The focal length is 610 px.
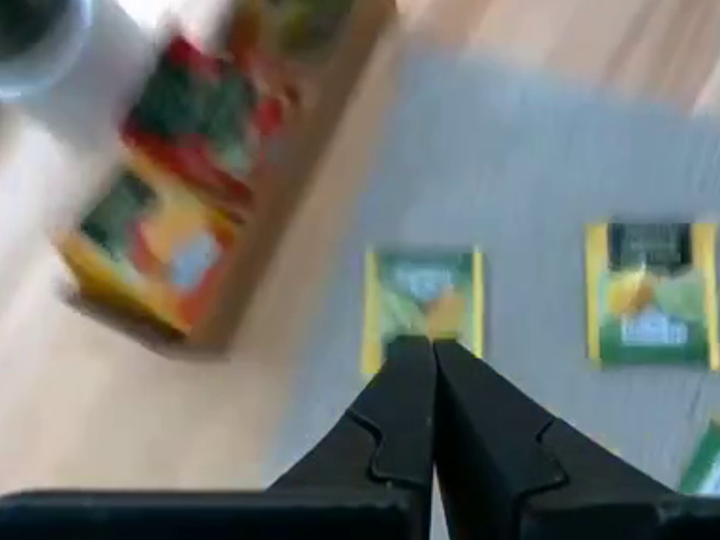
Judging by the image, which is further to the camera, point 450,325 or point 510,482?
point 450,325

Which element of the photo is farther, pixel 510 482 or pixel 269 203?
pixel 269 203

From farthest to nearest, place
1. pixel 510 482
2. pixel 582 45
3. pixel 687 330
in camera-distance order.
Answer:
1. pixel 582 45
2. pixel 687 330
3. pixel 510 482

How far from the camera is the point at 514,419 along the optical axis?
0.241 feet

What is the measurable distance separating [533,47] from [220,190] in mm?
194

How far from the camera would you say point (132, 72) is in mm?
370

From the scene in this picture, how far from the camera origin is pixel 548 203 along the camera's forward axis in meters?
0.329

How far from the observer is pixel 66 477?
1.191 ft

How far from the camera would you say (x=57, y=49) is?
1.063 ft

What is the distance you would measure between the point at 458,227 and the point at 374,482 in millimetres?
286

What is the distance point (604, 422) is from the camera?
0.306m

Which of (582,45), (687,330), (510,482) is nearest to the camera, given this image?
(510,482)

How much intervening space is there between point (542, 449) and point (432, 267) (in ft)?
0.896

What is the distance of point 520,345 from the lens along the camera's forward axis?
321 millimetres

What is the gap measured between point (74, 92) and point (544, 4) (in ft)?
0.909

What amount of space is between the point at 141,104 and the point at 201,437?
7.28 inches

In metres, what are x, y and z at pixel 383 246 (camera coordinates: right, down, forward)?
(0.014, -0.013, 0.345)

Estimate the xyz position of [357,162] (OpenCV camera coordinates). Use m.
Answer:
(-0.001, -0.063, 0.356)

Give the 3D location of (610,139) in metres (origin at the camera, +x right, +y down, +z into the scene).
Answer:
(0.138, -0.072, 0.327)

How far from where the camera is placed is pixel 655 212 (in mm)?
316

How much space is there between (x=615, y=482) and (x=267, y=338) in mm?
303

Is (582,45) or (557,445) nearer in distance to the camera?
(557,445)

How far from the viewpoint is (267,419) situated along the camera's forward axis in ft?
1.127
